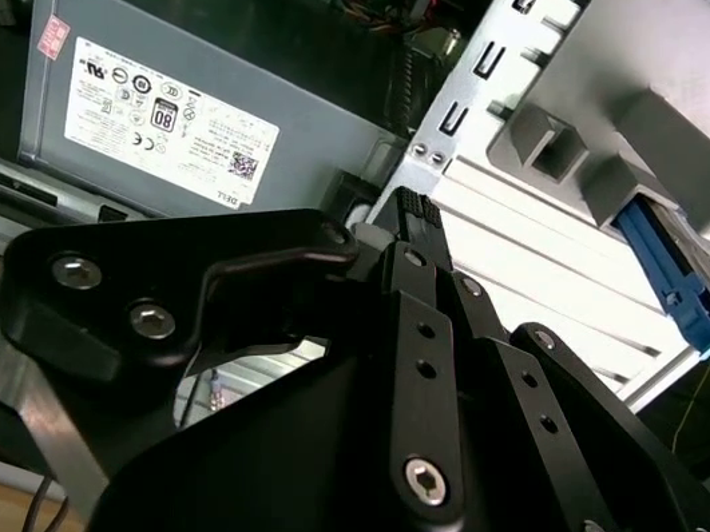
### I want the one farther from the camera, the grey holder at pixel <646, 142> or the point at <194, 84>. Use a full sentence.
Ranking the grey holder at pixel <646, 142> and the point at <194, 84> by depth, the farther comes out as the grey holder at pixel <646, 142>.

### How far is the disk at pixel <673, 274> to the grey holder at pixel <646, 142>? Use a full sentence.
The estimated distance from the grey holder at pixel <646, 142> to the disk at pixel <673, 274> is 82 mm.

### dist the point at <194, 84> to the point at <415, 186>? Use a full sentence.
The distance separating the point at <194, 84> and the point at <415, 186> is roughly 89 mm.

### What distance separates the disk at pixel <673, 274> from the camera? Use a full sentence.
The picture puts the disk at pixel <673, 274> at a depth of 273 mm.

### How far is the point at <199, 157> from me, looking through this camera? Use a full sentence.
The camera is separated from the point at <199, 157> by 212 mm.

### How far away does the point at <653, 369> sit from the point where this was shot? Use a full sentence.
The distance from the camera to the point at <653, 369> is 465 mm.

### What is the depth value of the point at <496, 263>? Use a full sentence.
The estimated depth of the point at <496, 263> from the camera is 417 mm.

